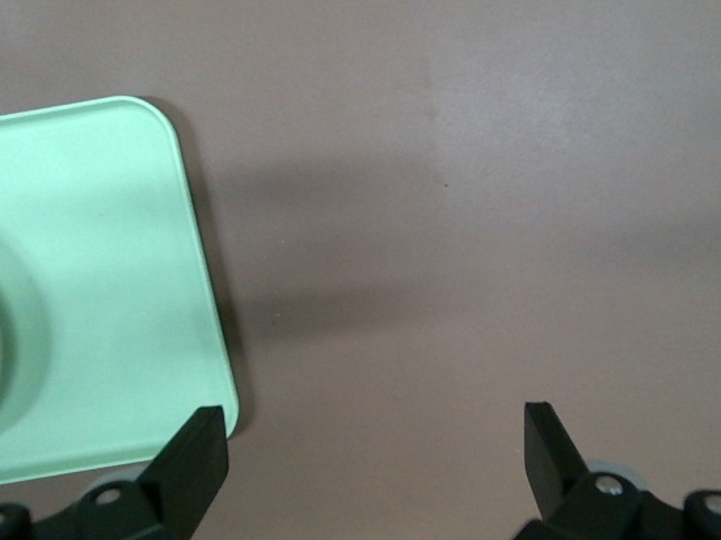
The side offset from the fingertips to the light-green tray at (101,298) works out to 8.4 inches to the left.
